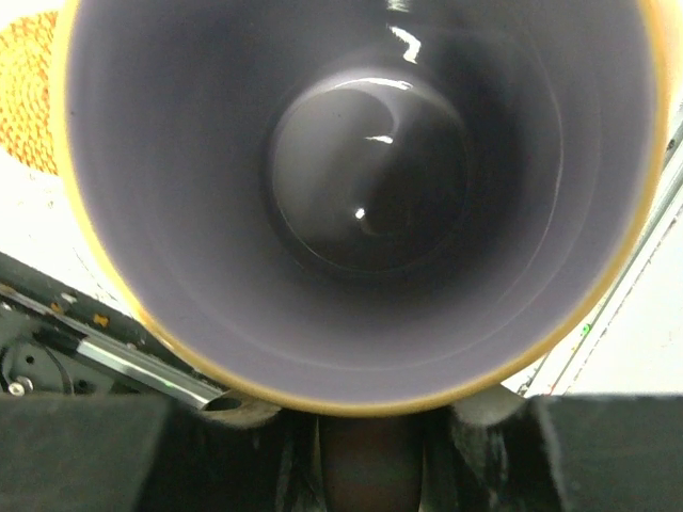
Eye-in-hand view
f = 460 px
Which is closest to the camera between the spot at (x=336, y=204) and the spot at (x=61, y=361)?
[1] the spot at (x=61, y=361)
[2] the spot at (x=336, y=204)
2
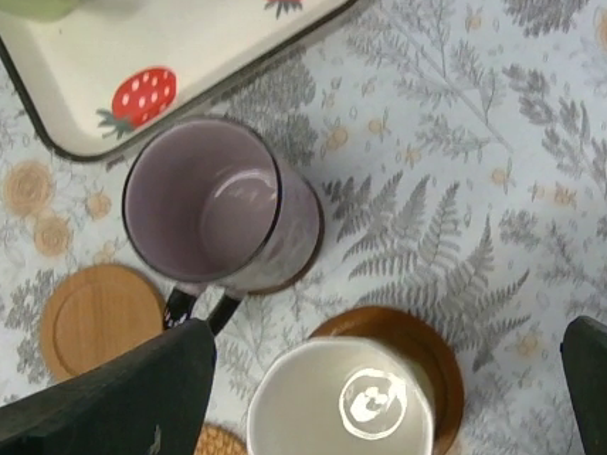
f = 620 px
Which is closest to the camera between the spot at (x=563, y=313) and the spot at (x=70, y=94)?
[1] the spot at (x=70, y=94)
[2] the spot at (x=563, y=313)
2
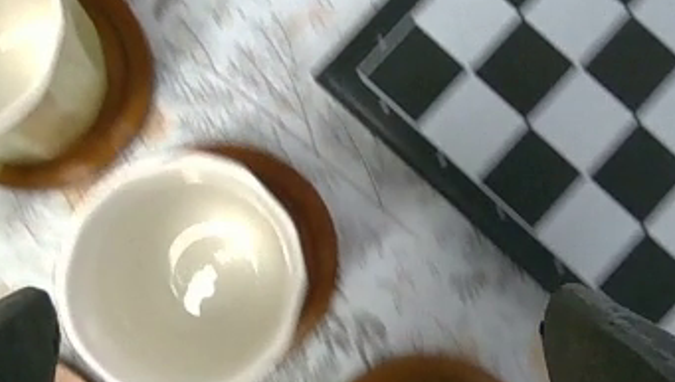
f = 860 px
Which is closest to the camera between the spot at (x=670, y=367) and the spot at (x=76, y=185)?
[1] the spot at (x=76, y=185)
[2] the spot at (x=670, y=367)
2
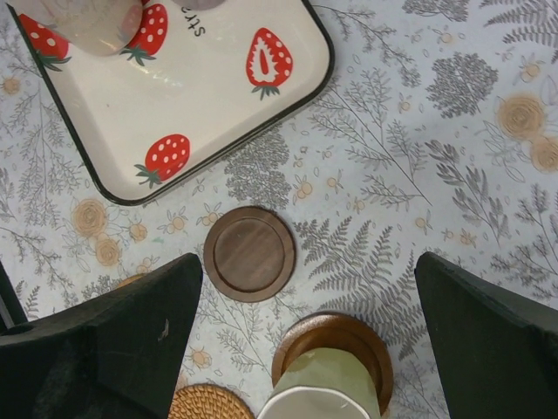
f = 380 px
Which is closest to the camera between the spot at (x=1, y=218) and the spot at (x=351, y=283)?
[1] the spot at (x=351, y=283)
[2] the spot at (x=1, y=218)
1
